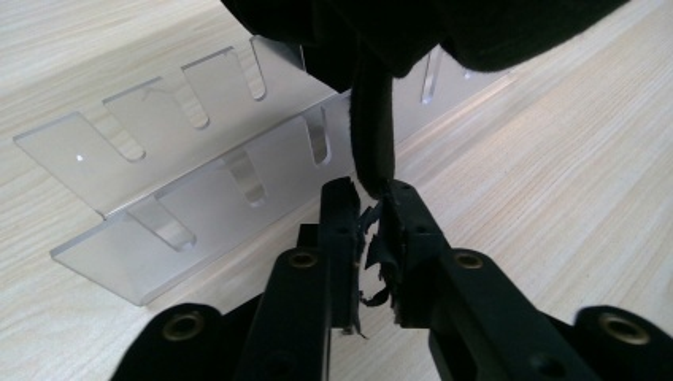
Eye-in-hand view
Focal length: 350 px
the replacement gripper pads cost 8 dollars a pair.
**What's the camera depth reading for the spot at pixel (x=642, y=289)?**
0.176 m

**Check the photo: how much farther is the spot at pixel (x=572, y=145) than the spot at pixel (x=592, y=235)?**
0.035 m

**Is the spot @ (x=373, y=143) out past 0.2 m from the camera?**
no

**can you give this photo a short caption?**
gripper holding a dark fuzzy item

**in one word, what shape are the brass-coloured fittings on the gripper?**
round

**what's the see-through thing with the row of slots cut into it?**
a clear plastic rack

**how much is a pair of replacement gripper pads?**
8 dollars

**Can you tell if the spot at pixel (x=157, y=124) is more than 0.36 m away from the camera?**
no

